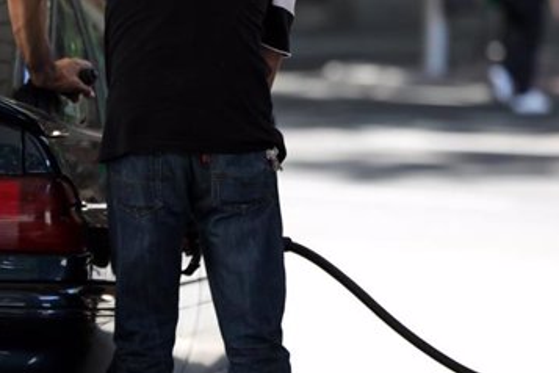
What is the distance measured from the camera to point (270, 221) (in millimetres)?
10908

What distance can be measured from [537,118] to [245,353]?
93.9ft

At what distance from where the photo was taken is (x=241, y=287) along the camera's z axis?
1086cm

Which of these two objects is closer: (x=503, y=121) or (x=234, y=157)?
(x=234, y=157)

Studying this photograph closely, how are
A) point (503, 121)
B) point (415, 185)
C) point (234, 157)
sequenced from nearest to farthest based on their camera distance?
point (234, 157), point (415, 185), point (503, 121)

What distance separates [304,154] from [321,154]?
0.20 metres

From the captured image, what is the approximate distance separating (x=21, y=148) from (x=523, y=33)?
2957cm

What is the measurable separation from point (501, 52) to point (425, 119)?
6.29ft

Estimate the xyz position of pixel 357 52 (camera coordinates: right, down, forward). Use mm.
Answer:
(838, -1434, 52290)

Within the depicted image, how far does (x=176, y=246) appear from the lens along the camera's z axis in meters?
10.9

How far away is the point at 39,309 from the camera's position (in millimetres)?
10644

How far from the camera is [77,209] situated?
11058 mm

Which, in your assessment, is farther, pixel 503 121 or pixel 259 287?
pixel 503 121

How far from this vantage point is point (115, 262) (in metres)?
10.9

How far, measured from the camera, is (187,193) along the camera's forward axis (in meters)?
10.8

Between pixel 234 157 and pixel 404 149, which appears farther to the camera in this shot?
pixel 404 149

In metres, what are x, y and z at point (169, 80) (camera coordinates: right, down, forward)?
(-0.24, -0.23, 10.72)

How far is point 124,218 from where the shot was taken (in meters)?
10.8

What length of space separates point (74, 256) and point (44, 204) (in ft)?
0.45

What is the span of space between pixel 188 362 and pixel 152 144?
2071mm

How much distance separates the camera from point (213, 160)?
10757 millimetres

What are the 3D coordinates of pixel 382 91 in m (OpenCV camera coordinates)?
(0.93, -0.85, 44.01)

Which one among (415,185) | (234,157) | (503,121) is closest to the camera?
(234,157)
